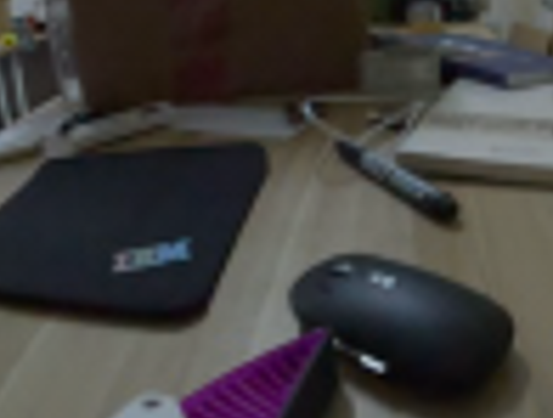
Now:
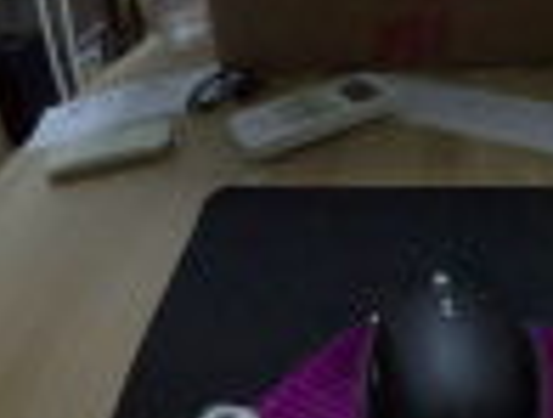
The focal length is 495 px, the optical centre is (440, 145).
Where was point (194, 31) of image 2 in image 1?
[81, 88]
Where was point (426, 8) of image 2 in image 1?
[205, 53]
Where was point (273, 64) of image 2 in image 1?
[116, 103]
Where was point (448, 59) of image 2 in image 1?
[227, 90]
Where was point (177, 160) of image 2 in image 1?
[40, 155]
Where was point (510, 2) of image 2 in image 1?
[263, 42]
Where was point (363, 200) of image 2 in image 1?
[115, 160]
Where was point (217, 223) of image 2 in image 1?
[41, 175]
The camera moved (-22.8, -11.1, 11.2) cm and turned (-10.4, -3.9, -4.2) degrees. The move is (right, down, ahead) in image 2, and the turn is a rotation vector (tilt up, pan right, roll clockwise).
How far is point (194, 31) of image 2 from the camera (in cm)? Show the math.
Match in image 1: (81, 88)
Lens distortion: too large to triangulate
Estimated depth ≈ 53.3 cm
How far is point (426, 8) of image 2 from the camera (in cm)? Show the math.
Match in image 1: (205, 53)
Lens distortion: too large to triangulate
Estimated depth ≈ 43.2 cm
